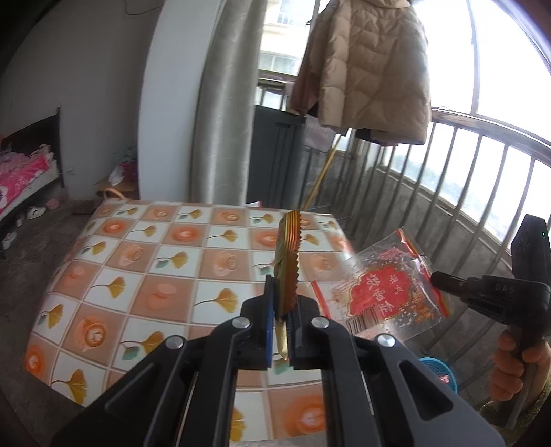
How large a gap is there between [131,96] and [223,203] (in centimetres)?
117.8

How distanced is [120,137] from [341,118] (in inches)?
59.47

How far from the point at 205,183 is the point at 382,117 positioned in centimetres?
78.6

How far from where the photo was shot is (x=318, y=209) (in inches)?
59.54

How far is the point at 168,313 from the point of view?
26.2cm

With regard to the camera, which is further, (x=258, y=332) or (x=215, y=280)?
(x=215, y=280)

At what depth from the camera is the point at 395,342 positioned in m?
0.061

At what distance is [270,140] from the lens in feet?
3.030

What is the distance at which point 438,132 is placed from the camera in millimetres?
727

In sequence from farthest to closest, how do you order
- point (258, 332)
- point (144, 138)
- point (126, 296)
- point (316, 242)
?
1. point (144, 138)
2. point (316, 242)
3. point (126, 296)
4. point (258, 332)

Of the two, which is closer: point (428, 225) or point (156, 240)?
point (156, 240)

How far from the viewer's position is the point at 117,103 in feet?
3.365

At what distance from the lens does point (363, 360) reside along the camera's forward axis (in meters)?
0.063

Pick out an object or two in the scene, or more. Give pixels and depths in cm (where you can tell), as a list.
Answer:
- yellow Enaak snack wrapper [288, 265]: 9.1 cm
- metal railing [458, 179]
- tan coat [372, 69]: 63.3 cm
- grey curtain [224, 103]: 74.9 cm
- tiled table [145, 261]: 33.9 cm

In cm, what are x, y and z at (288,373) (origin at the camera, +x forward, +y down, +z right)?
(21.7, 17.4, 1.5)

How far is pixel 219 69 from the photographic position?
65.1 centimetres

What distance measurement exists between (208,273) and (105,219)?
1.160ft

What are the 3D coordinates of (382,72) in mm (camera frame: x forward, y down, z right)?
(620, -672, 449)
